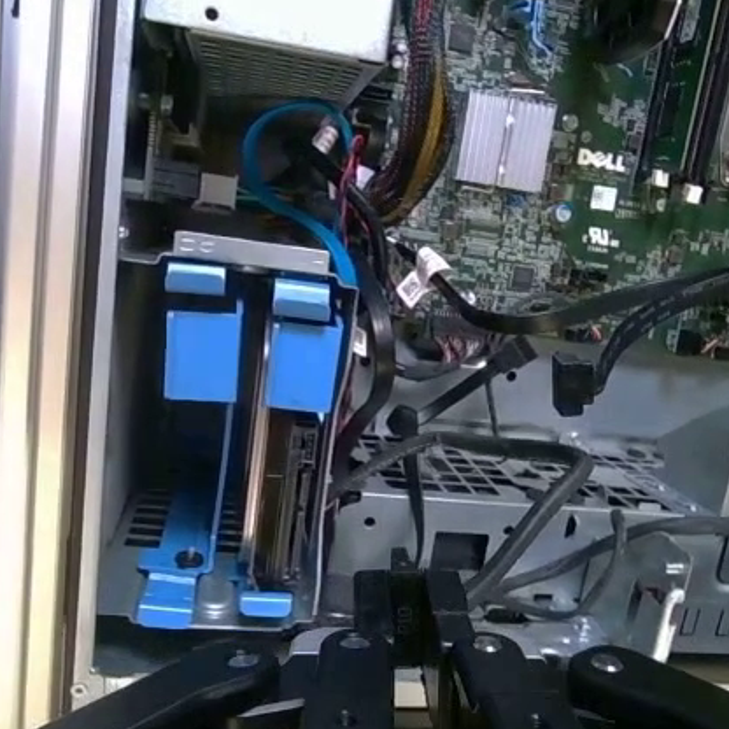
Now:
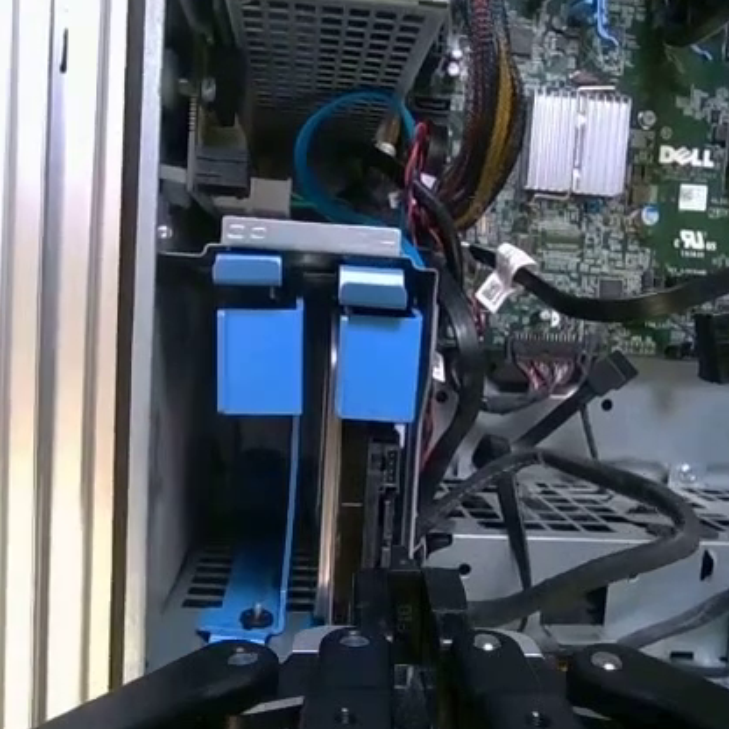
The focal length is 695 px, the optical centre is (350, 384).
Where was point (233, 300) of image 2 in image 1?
[181, 302]
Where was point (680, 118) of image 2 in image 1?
[600, 124]
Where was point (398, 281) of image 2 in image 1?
[325, 295]
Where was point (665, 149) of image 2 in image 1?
[583, 152]
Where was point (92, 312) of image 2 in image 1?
[41, 262]
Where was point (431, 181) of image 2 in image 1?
[367, 175]
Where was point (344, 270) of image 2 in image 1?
[279, 283]
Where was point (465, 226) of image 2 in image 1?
[393, 222]
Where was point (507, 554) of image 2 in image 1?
[406, 511]
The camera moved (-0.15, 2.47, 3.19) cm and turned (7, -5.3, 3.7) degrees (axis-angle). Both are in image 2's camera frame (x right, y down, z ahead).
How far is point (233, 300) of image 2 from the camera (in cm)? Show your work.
Match in image 1: (181, 302)
Lens distortion: small
With the camera's turn undone = (181, 302) rotated by (-7, 5.3, -3.7) degrees = (247, 397)
Shift in y = 397 - 300 = 97 px
Pixels from centre = 397 - 384 = 13 px
Depth = (focal length · move down - pixels from centre · move ahead) / shift = (695 · 2.47 - 13 · 3.19) / 97 = (1716.65 - 41.47) / 97 = 1675.18 / 97 = 17.3 cm
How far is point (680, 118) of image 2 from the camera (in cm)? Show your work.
Match in image 1: (600, 124)
Lens distortion: small
With the camera's turn undone = (600, 124) rotated by (-7, 5.3, -3.7) degrees = (649, 192)
Shift in y = 192 - 118 = 74 px
Pixels from centre = 192 - 384 = -192 px
Depth = (focal length · move down - pixels from centre · move ahead) / shift = (695 · 2.47 - (-192) · 3.19) / 74 = (1716.65 - (-612.48)) / 74 = 2329.13 / 74 = 31.5 cm
